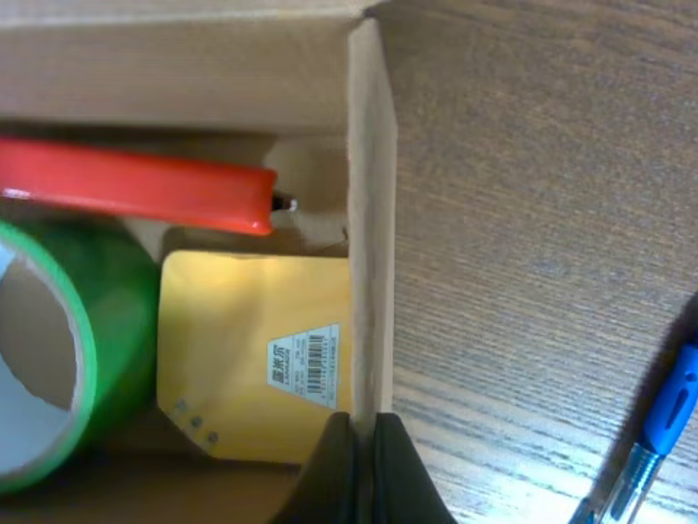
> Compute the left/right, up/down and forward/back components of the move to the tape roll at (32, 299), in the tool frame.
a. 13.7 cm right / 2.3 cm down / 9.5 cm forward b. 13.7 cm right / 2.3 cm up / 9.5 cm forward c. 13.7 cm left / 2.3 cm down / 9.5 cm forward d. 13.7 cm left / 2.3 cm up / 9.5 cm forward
c. 13.7 cm left / 2.3 cm down / 9.5 cm forward
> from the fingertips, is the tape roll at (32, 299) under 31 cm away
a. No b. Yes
b. Yes
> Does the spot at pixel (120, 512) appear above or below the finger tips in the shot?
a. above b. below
b. below
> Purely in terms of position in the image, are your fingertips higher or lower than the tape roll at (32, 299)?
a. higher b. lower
b. lower
